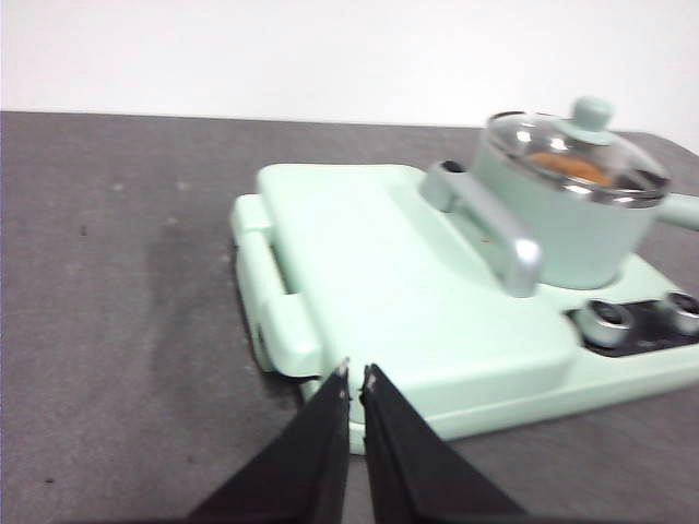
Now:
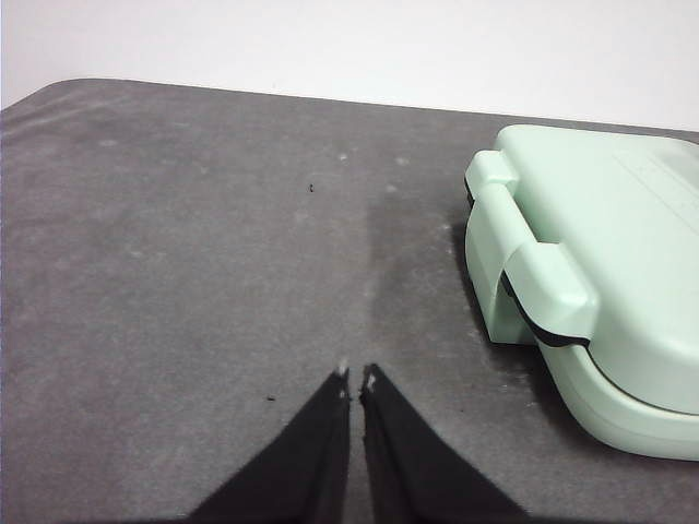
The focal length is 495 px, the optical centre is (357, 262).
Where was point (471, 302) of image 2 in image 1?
[248, 336]
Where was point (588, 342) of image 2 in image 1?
[319, 377]
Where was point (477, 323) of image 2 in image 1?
[253, 356]
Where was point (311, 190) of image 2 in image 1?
[84, 233]
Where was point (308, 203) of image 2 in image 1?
[81, 250]
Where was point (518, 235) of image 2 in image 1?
[266, 289]
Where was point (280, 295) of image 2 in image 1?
[53, 365]
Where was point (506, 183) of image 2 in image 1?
[262, 231]
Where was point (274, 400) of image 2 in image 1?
[53, 481]
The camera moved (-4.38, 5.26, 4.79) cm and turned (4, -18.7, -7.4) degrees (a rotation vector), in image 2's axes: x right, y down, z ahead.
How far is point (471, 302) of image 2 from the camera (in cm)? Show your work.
Match in image 1: (248, 336)
Lens distortion: small
Corrected for the turn = (248, 336) rotated by (-4, 18.7, 7.4) degrees = (400, 366)
Disparity in x = 400 - 471 = -71 px
Pixels from centre = 400 - 357 = 43 px
Depth = (focal length * move right - pixels from centre * move ahead) / disparity = (495 * (-4.38) - 43 * 4.79) / (-71) = (-2168.1 - 205.97) / (-71) = -2374.07 / (-71) = 33.4 cm
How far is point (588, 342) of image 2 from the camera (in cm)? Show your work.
Match in image 1: (319, 377)
Lens distortion: small
Corrected for the turn = (319, 377) rotated by (-4, 18.7, 7.4) degrees = (466, 422)
Disparity in x = 466 - 588 = -122 px
Pixels from centre = 466 - 357 = 109 px
Depth = (focal length * move right - pixels from centre * move ahead) / disparity = (495 * (-4.38) - 109 * 4.79) / (-122) = (-2168.1 - 522.11) / (-122) = -2690.21 / (-122) = 22.1 cm
